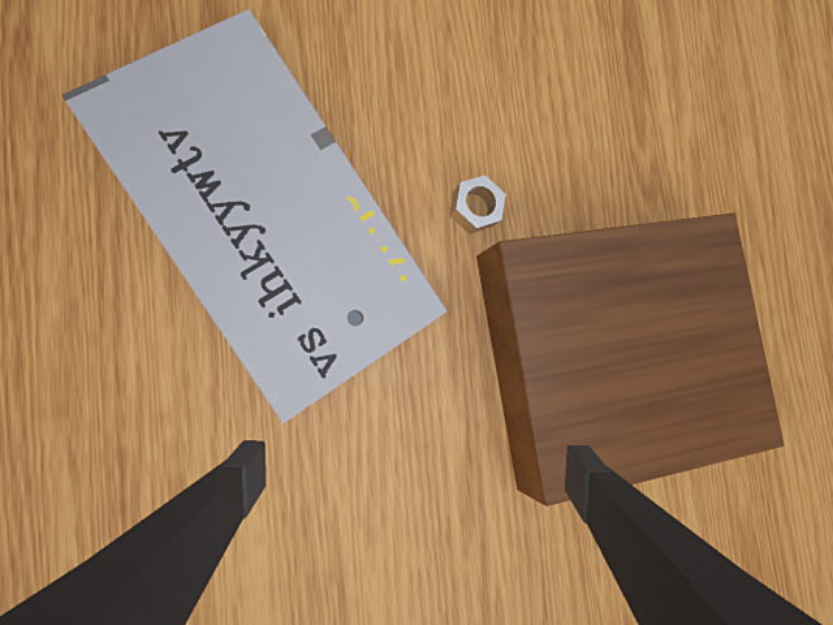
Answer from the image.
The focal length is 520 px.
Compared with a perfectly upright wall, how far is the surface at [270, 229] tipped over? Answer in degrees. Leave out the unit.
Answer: 90
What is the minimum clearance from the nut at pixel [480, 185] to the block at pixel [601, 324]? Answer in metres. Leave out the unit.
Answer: 0.009
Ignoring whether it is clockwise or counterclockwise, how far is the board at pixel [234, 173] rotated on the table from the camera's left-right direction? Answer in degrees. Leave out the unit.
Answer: 56
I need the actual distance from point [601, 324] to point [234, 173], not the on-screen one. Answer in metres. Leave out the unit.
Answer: 0.147
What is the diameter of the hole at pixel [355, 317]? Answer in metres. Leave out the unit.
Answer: 0.006
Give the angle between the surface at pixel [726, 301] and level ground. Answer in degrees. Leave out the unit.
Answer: 0
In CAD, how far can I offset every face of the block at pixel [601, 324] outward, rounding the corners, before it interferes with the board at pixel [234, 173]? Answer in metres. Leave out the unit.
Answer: 0.019
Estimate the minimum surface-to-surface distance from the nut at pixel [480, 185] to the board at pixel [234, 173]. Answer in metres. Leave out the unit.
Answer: 0.025
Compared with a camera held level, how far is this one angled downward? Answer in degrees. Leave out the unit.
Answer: 76
